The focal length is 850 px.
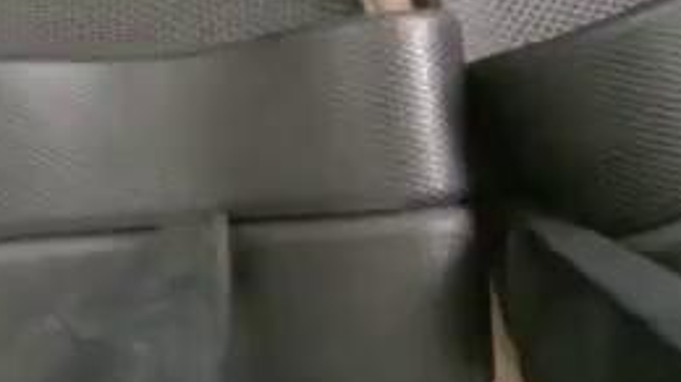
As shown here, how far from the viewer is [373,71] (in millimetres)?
110

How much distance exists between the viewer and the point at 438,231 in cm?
11.1

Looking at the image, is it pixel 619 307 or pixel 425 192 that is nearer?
pixel 619 307

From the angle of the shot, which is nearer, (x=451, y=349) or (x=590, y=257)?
(x=590, y=257)

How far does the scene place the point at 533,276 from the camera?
0.096m

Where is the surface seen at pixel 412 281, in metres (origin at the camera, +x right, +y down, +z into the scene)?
(0.009, 0.011, 0.111)

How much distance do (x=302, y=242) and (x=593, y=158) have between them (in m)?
0.038

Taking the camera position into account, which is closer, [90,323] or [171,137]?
[90,323]

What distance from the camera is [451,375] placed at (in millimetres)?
114

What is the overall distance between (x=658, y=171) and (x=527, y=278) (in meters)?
0.022

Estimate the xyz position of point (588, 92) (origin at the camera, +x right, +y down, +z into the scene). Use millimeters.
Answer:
(30, -12, 106)

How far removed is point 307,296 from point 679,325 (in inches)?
1.98

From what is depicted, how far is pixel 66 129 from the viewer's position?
0.111 meters

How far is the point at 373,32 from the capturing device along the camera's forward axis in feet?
0.364

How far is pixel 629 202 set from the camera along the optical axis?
107 mm

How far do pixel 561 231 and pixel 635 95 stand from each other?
0.82 inches

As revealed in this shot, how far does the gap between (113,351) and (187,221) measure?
42 millimetres

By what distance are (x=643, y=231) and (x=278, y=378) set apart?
0.163 feet

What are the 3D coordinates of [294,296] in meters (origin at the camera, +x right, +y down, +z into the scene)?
(-0.006, 0.014, 0.112)

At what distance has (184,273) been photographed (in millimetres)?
83

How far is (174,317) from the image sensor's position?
0.076 metres
